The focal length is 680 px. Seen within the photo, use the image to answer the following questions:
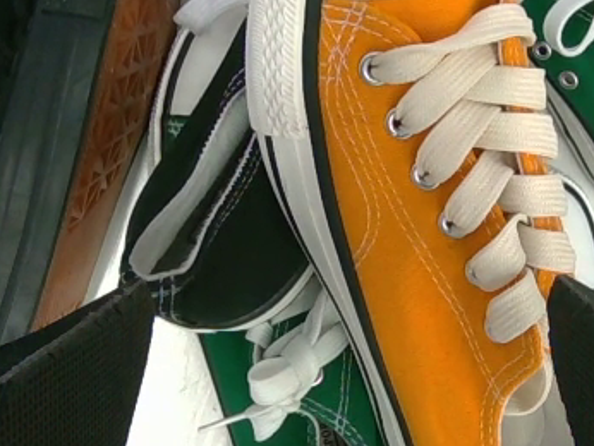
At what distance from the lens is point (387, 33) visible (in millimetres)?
176

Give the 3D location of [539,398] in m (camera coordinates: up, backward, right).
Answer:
(-0.059, -0.220, 0.081)

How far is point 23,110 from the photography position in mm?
216

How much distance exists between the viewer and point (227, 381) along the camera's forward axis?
0.27 meters

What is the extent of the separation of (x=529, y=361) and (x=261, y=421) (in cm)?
10.3

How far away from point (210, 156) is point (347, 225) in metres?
0.05

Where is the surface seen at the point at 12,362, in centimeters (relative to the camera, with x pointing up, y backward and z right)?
(-2.0, -10.1, -4.1)

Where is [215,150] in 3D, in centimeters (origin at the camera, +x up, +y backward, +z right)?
(2.2, -20.9, -2.5)

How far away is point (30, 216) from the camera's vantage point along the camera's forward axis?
0.718ft

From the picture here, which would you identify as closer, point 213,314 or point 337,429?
point 213,314

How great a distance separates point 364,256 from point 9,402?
0.410 feet

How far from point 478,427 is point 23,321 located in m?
0.15

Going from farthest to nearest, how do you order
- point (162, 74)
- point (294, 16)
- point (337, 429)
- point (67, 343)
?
point (162, 74) → point (337, 429) → point (294, 16) → point (67, 343)

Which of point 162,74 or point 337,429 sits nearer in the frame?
point 337,429

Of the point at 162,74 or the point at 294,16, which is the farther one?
the point at 162,74

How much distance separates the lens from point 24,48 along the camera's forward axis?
21.7cm

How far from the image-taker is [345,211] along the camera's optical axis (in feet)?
0.65

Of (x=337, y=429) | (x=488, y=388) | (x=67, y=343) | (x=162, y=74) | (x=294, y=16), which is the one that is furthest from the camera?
(x=162, y=74)

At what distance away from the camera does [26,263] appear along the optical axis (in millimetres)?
218

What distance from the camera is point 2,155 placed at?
0.715 feet

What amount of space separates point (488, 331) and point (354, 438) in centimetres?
8.3

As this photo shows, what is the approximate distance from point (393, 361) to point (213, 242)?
69mm

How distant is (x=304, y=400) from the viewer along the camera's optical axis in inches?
9.85
